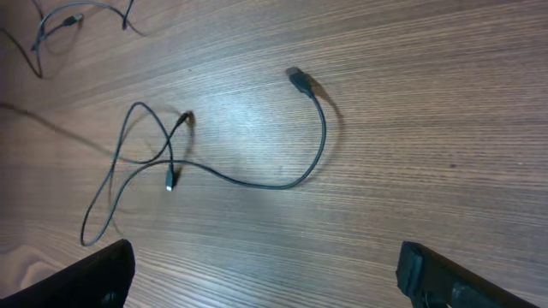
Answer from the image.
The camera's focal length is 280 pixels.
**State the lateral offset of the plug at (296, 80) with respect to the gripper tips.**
Right by 3 cm.

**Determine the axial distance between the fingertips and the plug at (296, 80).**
24 cm.

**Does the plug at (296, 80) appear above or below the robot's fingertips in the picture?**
Above.

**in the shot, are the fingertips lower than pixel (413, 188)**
Yes.

